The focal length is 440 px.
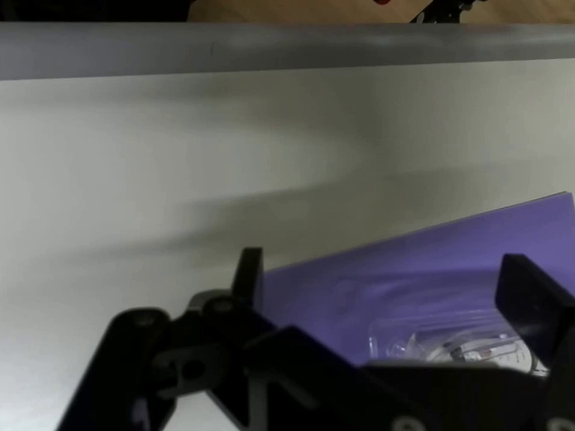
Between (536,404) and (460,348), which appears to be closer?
(536,404)

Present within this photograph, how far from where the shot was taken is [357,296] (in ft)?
0.858

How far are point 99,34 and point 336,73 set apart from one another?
13.6 cm

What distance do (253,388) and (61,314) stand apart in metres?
0.150

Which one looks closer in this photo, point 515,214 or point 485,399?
point 485,399

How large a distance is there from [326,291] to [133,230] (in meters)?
0.111

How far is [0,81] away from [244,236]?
0.456ft

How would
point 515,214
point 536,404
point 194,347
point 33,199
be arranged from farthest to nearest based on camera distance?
point 515,214
point 33,199
point 194,347
point 536,404

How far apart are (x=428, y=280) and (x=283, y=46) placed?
6.80 inches

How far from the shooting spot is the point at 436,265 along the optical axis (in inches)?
11.17

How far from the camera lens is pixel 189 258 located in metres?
0.232

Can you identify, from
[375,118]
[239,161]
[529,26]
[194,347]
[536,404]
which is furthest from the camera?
[529,26]

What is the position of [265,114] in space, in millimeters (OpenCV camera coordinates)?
(-13, -59, 256)

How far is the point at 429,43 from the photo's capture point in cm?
30.7

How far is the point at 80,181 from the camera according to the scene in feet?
0.719

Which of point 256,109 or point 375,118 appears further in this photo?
point 375,118

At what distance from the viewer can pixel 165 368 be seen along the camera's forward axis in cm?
10.8

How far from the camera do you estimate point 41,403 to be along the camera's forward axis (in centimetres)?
20.3

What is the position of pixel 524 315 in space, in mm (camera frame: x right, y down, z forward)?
(76, 32, 138)

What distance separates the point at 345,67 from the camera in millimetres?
280

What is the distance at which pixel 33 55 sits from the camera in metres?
0.221

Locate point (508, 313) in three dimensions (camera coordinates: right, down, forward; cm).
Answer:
(7.6, 3.4, 14.9)

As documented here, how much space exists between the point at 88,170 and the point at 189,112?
0.196ft
